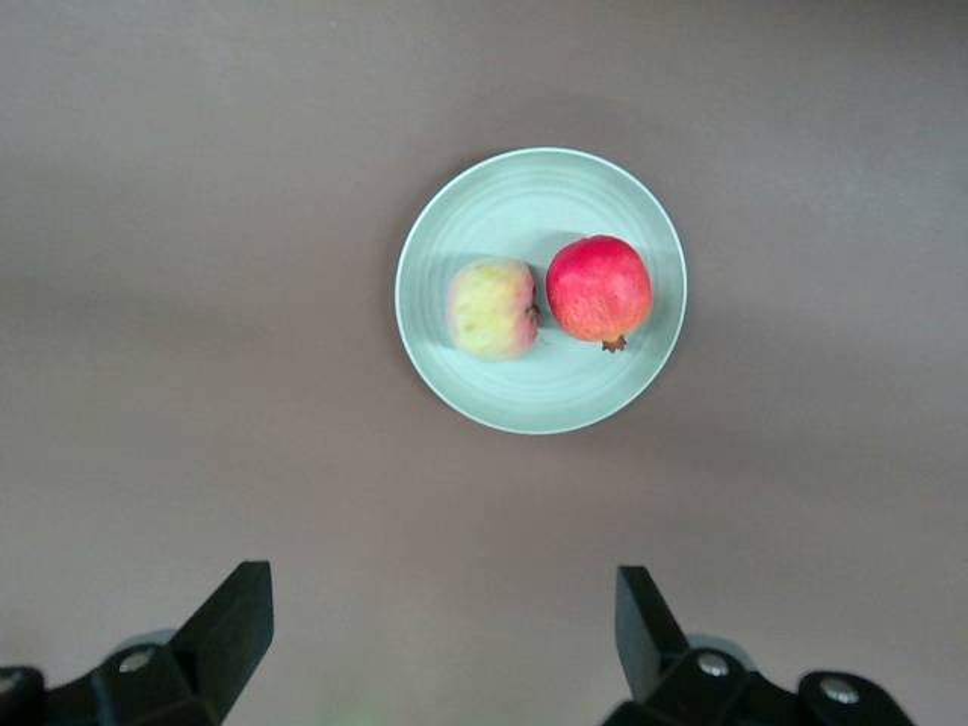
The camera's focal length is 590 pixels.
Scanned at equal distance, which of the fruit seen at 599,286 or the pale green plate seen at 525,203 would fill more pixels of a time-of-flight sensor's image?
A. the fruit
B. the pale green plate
B.
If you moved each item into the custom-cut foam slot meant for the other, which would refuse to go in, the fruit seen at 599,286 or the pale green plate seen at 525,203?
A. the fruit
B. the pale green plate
B.
